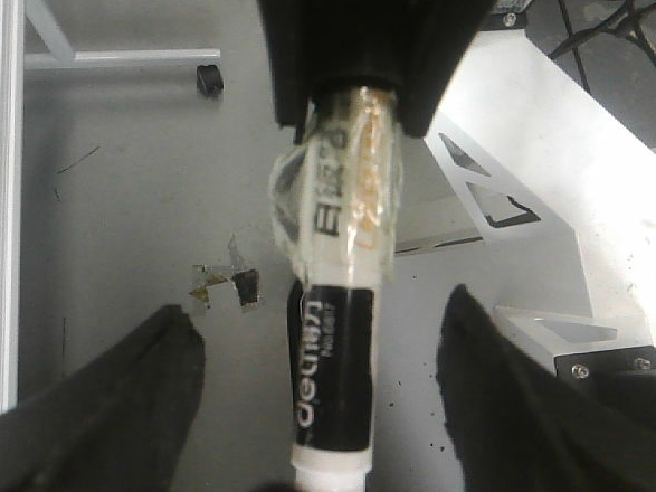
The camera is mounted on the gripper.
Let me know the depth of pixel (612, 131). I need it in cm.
45.7
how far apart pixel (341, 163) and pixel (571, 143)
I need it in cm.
39.7
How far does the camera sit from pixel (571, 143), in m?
0.445
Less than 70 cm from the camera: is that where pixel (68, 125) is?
No.
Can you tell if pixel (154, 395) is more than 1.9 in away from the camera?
Yes.
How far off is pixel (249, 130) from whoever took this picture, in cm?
112.7
